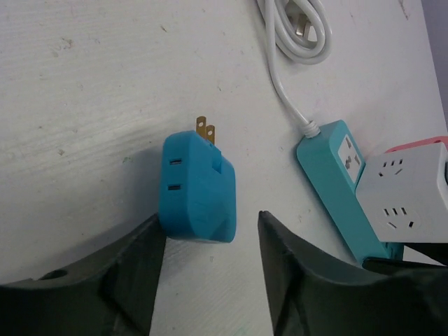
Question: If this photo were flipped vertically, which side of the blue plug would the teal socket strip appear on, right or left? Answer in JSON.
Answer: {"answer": "right"}

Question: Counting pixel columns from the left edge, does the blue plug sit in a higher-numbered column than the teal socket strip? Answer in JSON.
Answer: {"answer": "no"}

